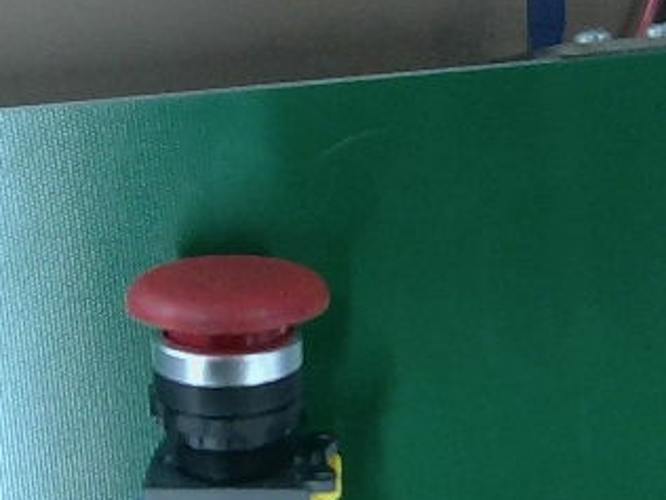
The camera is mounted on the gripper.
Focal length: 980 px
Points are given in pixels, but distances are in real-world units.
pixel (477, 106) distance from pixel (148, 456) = 10.4 cm
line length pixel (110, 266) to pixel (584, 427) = 10.8 cm
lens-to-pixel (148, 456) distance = 21.8 cm
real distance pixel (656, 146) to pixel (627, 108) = 1.0 cm
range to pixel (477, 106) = 20.4 cm
